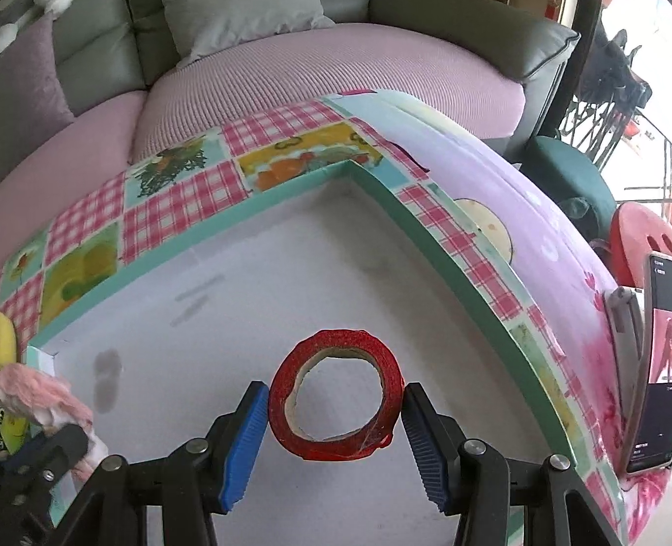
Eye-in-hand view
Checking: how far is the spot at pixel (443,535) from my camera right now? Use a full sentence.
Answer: In camera coordinates, the spot at pixel (443,535) has a depth of 10.0 centimetres.
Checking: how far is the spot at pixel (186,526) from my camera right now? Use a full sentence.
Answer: In camera coordinates, the spot at pixel (186,526) has a depth of 4.1 centimetres.
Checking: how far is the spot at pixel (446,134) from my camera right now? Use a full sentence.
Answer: In camera coordinates, the spot at pixel (446,134) has a depth of 27.4 centimetres.
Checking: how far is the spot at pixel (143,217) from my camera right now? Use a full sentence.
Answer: In camera coordinates, the spot at pixel (143,217) has a depth of 23.2 centimetres.
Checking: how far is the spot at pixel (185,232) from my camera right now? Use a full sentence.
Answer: In camera coordinates, the spot at pixel (185,232) has a depth of 17.2 centimetres.
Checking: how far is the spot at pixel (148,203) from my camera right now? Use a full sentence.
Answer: In camera coordinates, the spot at pixel (148,203) has a depth of 24.1 centimetres.
